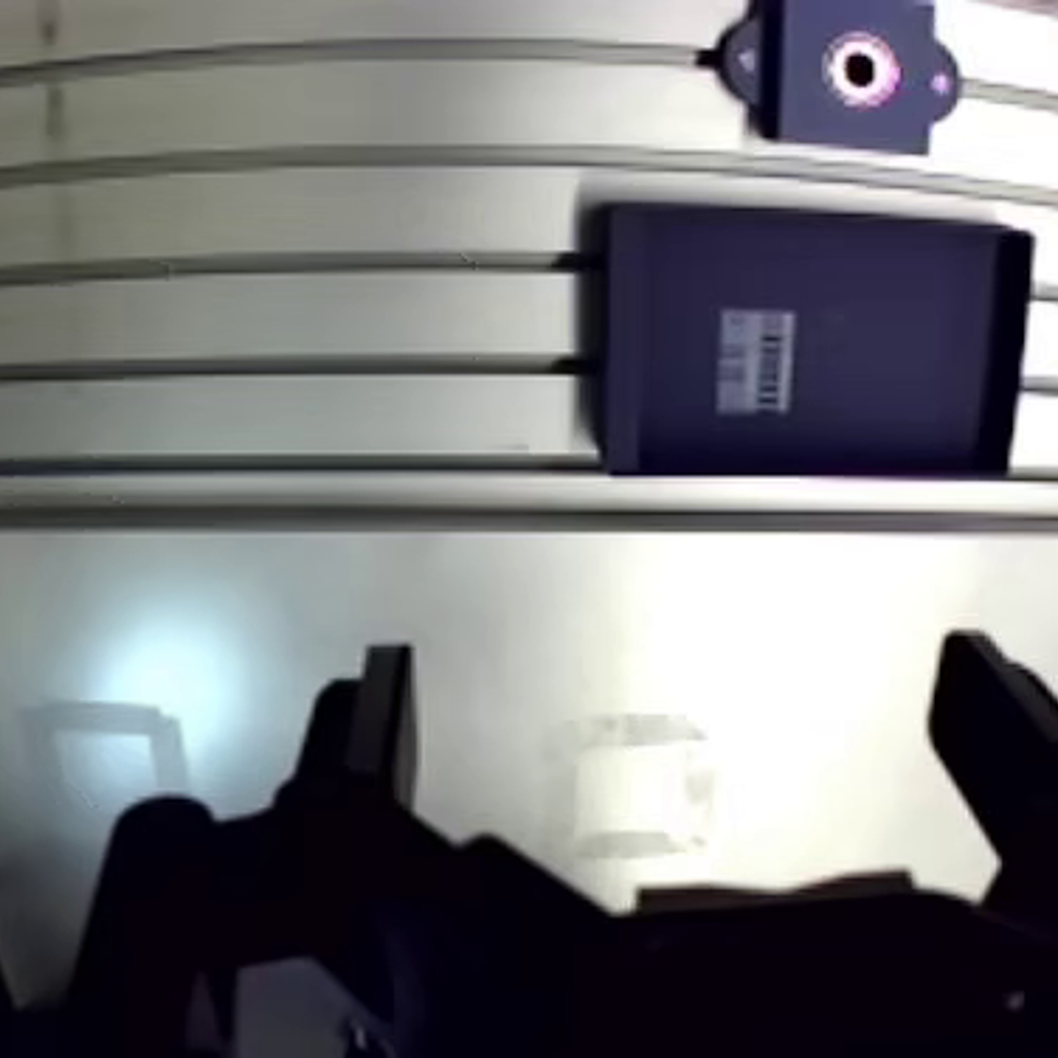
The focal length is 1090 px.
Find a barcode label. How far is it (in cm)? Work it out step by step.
Position in the image: (761, 355)
Endpoints: (755, 310), (755, 415)
Size in the image = 415 − 310 = 105 px
True size ≈ 5.1 cm
Depth = focal length × true size / size in the image = 1090 × 5.1 / 105 = 52.9 cm
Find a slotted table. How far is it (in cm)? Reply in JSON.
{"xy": [232, 308], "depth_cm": 49.6}
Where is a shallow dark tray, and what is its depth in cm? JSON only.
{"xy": [907, 339], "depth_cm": 49.9}
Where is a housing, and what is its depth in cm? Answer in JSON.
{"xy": [839, 63], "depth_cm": 43.1}
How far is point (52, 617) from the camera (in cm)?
54.4
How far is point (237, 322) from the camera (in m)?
0.499
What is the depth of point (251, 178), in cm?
47.3
